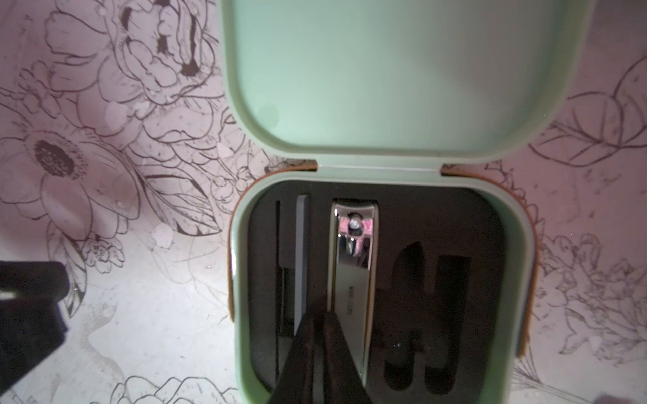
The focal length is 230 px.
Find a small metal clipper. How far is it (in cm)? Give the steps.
Location: (353, 216)
Endpoints: (327, 290), (374, 292)
Apparent size = sqrt((374 - 327)**2 + (292 - 290)**2) = 47 px
Physical size ~ 1.9 cm
Depth = focal length * physical size / apparent size = 230 * 1.9 / 47 = 9.3 cm
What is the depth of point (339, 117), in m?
0.080
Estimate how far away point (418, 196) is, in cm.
8.4
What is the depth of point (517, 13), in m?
0.069
